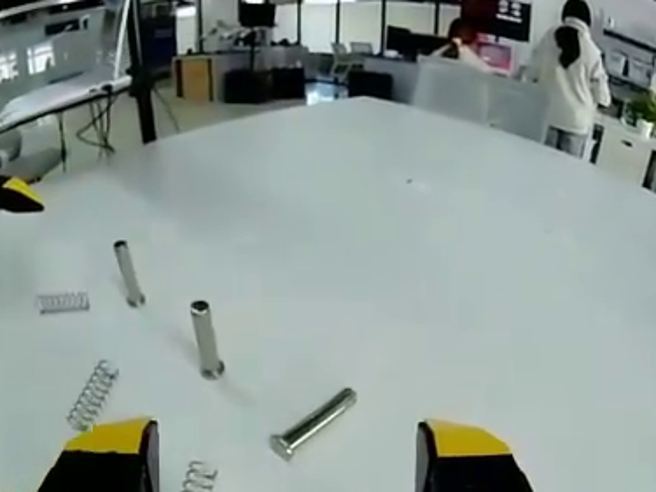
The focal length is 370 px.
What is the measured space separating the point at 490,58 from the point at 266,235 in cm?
316.8

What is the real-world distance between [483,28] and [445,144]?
8.663ft

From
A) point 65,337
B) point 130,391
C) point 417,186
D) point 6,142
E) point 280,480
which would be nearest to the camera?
point 280,480

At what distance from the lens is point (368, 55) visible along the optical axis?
4.61m

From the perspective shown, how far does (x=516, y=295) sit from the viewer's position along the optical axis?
12.35 inches

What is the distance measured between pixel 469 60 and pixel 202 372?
2410mm

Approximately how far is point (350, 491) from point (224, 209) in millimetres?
343

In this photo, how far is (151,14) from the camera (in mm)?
4303

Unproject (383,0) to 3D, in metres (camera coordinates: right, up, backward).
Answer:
(0.968, 3.679, -4.666)

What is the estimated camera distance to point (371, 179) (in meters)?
0.53

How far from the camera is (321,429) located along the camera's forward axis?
0.634ft

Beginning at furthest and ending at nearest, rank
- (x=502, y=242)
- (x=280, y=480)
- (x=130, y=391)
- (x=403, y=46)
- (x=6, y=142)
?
1. (x=403, y=46)
2. (x=6, y=142)
3. (x=502, y=242)
4. (x=130, y=391)
5. (x=280, y=480)

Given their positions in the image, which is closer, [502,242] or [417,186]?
[502,242]

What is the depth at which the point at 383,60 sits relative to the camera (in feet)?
14.27

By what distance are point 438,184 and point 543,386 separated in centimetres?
36.2

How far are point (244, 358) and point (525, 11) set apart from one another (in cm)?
343.2

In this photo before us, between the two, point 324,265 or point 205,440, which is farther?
point 324,265

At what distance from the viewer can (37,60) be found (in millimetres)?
3405

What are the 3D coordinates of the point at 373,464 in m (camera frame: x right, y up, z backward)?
(0.028, -0.118, -0.176)

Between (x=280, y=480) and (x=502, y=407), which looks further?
(x=502, y=407)

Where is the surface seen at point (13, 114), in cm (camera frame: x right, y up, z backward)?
(-51.2, 23.2, -42.1)

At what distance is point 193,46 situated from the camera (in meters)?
4.78

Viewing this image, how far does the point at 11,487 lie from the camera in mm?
117
